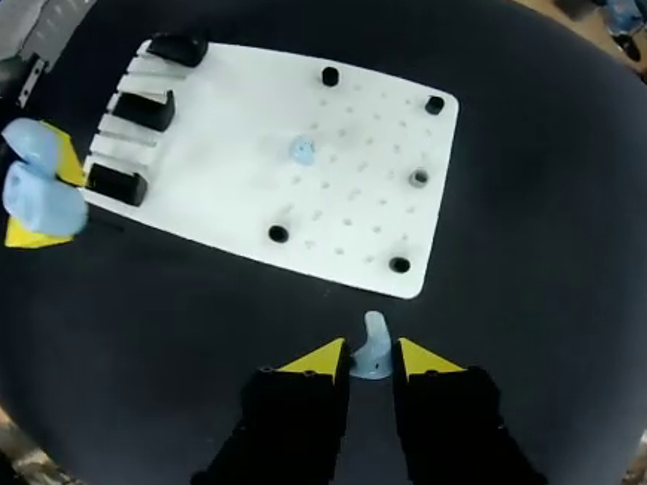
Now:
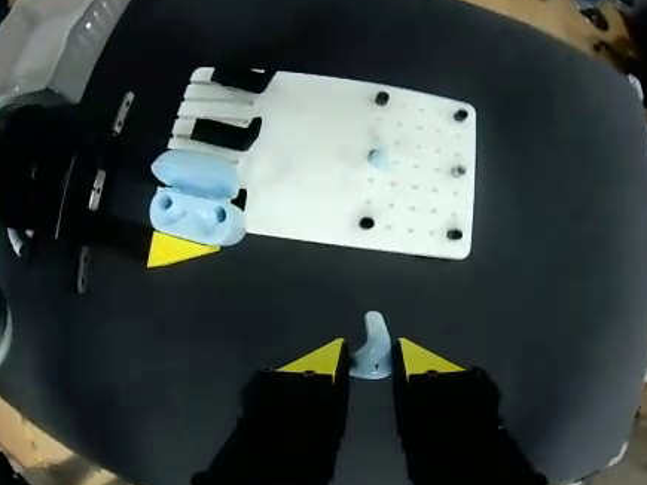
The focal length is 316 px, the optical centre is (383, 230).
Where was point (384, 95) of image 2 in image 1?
[332, 72]
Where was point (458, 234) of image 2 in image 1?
[405, 265]
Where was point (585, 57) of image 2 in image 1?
[611, 60]
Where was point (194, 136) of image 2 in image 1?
[116, 111]
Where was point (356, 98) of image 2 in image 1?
[301, 76]
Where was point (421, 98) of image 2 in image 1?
[387, 81]
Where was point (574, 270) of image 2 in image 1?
[569, 326]
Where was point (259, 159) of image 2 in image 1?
[176, 143]
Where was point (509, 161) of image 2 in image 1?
[497, 173]
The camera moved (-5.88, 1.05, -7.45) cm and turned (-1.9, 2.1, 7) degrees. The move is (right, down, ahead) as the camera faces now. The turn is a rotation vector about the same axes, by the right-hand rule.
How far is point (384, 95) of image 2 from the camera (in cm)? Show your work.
Same point in image 1: (332, 72)
Lens distortion: too large to triangulate
Estimated depth ≈ 27.6 cm
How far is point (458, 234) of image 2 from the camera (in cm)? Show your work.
Same point in image 1: (405, 265)
Lens distortion: small
Without the rotation = (405, 265) rotated by (1.9, -2.1, -7) degrees = (397, 252)
Shift in x = 397 − 458 = -61 px
Pixels from centre = 397 − 383 = 14 px
Depth = (focal length × move right − pixels from centre × move ahead) ÷ shift = (316 × (-5.88) − 14 × (-7.45)) ÷ (-61) = (-1858.08 − (-104.3)) ÷ (-61) = -1753.78 ÷ (-61) = 28.8 cm
